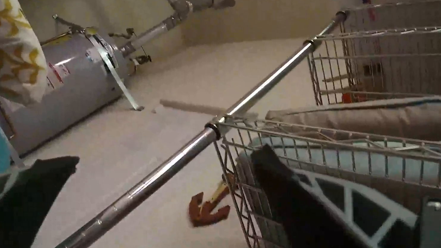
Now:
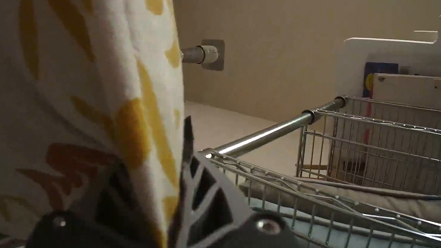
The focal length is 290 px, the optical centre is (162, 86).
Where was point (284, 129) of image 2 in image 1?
[289, 66]
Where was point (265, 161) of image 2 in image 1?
[299, 81]
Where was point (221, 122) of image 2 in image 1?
[248, 56]
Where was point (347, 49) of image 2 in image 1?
out of view
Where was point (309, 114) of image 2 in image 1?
[309, 43]
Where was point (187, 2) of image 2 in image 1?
out of view
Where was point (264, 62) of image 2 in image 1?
out of view
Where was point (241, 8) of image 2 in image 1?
out of view
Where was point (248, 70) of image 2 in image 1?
out of view
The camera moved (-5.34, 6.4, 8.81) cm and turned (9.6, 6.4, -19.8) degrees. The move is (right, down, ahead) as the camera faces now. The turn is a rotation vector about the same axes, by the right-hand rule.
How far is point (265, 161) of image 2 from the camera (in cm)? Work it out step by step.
In image 1: (299, 81)
Lens distortion: small
Corrected for the turn = (299, 81) rotated by (-9.6, -6.4, 19.8) degrees = (250, 169)
Disparity in x = 250 - 265 = -15 px
Pixels from centre = 250 - 162 = 88 px
Depth = (focal length · move right - pixels from centre · move ahead) / disparity = (290 · (-5.34) - 88 · 8.81) / (-15) = (-1548.6 - 775.28) / (-15) = -2323.88 / (-15) = 154.9 cm
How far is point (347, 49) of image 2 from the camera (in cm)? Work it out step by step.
In image 1: out of view, so can't triangulate
Depth by eye ≈ 83.8 cm
